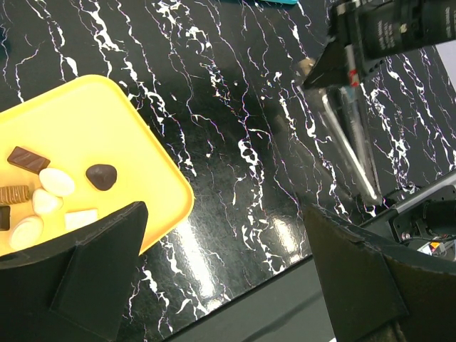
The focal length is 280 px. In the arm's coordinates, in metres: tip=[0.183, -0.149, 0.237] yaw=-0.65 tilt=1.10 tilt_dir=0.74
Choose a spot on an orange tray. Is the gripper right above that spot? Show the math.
Orange tray: pixel (107, 121)
Where the gripper would land: (165, 221)
Error right in the picture ≈ -0.080 m
Error up in the picture ≈ 0.124 m
Picture right, in the arm's axes = (cos(yaw), sin(yaw)) = (cos(-0.65), sin(-0.65)) = (0.796, -0.605)
Picture up, in the arm's axes = (-sin(yaw), cos(yaw)) = (0.605, 0.796)
Move = error right · picture right + error up · picture up = -0.080 · (0.796, -0.605) + 0.124 · (0.605, 0.796) = (0.011, 0.147) m
Goal = tip + move = (0.183, -0.149) + (0.011, 0.147) = (0.194, -0.002) m
Distance to move = √(0.011² + 0.147²) = 0.147 m
Lined up (within 0.02 m)? 0.147 ≥ 0.02, so no
